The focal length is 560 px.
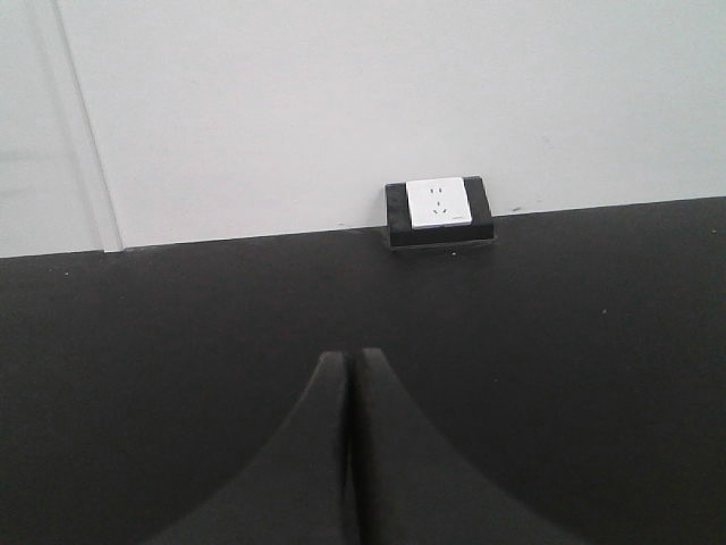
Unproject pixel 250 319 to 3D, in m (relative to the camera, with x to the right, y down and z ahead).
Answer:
(-0.114, 0.084, 0.637)

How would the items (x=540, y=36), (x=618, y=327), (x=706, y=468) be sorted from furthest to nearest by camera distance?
1. (x=540, y=36)
2. (x=618, y=327)
3. (x=706, y=468)

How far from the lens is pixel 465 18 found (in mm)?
753

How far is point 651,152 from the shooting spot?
32.75 inches

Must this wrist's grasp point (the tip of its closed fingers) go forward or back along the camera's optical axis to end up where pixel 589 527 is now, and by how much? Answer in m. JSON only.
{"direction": "forward", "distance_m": 0.232}

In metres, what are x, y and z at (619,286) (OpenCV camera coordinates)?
(0.302, 0.046, 0.632)

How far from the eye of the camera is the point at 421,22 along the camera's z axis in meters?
0.754

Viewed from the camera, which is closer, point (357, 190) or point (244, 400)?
point (244, 400)

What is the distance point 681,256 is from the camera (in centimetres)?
68.9

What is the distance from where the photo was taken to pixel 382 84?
31.00 inches

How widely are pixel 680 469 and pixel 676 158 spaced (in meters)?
0.588

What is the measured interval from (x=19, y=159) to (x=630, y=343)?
82.5 cm

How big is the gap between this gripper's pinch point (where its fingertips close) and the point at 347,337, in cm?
46.7

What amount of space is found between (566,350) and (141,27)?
65.5 cm

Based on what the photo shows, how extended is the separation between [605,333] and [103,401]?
0.479 m

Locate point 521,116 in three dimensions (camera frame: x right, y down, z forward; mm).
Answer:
(245, -186, 808)

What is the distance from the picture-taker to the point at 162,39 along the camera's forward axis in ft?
2.482

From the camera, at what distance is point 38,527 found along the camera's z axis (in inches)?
15.19

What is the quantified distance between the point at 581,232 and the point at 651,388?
0.351 m

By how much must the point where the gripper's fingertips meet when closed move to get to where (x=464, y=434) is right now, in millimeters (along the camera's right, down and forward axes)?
(89, 117, 318)

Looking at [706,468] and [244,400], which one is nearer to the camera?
[706,468]

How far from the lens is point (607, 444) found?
415 millimetres

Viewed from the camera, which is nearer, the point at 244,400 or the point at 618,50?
the point at 244,400

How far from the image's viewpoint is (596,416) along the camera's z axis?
0.444m

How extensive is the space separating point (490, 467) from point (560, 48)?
59.2 cm

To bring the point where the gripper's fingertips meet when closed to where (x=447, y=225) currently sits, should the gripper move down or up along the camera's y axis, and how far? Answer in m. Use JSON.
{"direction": "up", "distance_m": 0.059}

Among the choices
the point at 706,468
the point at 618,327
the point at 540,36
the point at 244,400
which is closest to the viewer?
the point at 706,468
